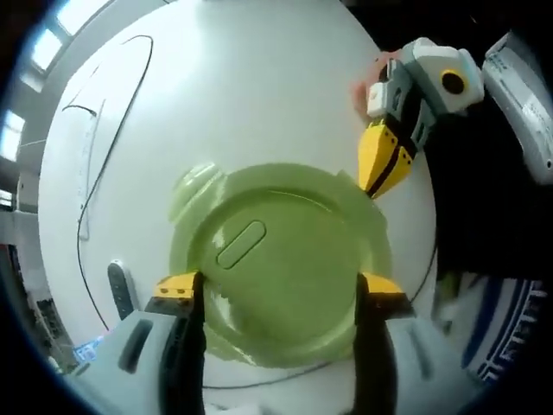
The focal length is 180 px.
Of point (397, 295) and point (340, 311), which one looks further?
point (340, 311)

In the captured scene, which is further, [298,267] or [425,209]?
[425,209]

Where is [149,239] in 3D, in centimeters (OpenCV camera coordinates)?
(-17.2, 5.1, 18.9)

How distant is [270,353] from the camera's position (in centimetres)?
10.0

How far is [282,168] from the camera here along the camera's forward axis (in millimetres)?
123

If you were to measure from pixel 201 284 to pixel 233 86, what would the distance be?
232mm

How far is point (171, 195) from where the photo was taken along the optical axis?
19.4cm

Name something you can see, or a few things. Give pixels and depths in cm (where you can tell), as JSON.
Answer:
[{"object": "pale green lid", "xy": [276, 268], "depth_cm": 11.6}, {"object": "thin black cable", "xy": [111, 146]}, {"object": "white table", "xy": [260, 95], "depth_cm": 20.5}, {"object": "white strip", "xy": [85, 156]}]

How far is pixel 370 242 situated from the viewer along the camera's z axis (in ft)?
0.383

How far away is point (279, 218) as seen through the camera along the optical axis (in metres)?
0.122

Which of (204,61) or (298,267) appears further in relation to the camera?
(204,61)

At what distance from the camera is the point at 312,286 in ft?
0.372

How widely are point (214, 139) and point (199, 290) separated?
16.8cm

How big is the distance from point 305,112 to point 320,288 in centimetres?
19.0

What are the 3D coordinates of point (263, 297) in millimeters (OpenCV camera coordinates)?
(-12, 66, 112)

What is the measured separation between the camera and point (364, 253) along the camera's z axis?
116 millimetres

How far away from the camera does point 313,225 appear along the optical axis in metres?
0.121

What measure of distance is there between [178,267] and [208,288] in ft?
0.090
